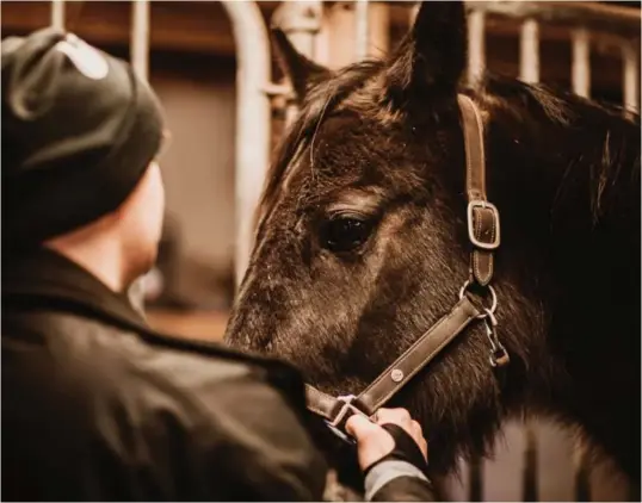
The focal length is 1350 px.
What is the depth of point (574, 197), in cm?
150.1
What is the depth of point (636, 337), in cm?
150.4
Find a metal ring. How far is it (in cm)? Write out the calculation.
Pixel: (493, 299)
Edge pixels: (463, 285), (495, 309)
Size in pixels = sqrt((495 - 463)^2 + (309 - 285)^2) = 40 px
Real size: about 4.3 cm
Distance = focal length * real size / size in pixels = 1350 * 4.3 / 40 = 145.1 cm
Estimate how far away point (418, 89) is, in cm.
147.9
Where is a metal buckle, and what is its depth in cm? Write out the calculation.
Pixel: (473, 224)
Edge pixels: (477, 199), (487, 249)
Size in pixels = sqrt((487 - 477)^2 + (249 - 199)^2) = 51 px
Real size: about 5.5 cm
Distance = focal length * real size / size in pixels = 1350 * 5.5 / 51 = 145.6 cm
